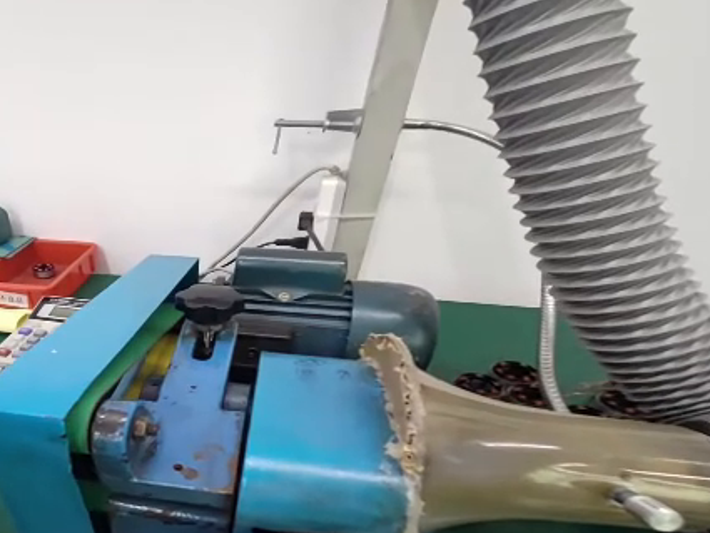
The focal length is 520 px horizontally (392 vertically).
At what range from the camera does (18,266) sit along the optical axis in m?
0.744

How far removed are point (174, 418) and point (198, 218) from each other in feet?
1.949

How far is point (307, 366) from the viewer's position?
1.088 ft

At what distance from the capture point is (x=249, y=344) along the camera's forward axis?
431 mm

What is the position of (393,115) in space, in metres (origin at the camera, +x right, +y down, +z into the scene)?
(0.029, -0.202, 0.624)

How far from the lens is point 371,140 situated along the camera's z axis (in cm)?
64.4

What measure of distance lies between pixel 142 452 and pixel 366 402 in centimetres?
12.9

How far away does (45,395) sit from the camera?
19.6cm

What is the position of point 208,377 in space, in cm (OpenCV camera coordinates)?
(-8.5, 8.9, 30.5)

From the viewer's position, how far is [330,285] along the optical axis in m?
0.472

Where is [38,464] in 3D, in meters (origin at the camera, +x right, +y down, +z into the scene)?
(-0.141, 0.122, 0.199)

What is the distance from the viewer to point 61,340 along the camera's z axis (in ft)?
0.867

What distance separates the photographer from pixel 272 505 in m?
0.226

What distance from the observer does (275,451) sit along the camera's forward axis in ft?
0.779
